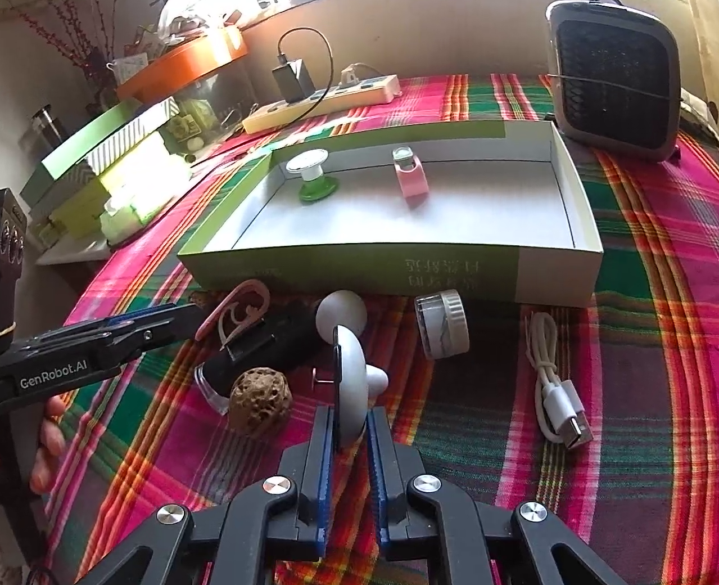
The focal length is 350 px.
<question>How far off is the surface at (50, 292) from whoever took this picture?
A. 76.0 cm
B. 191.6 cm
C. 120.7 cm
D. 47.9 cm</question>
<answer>A</answer>
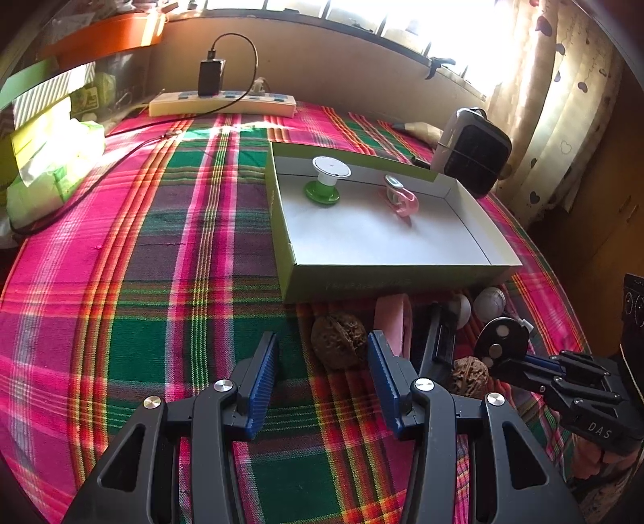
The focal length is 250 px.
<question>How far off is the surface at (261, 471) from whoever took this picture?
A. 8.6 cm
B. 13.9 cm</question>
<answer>A</answer>
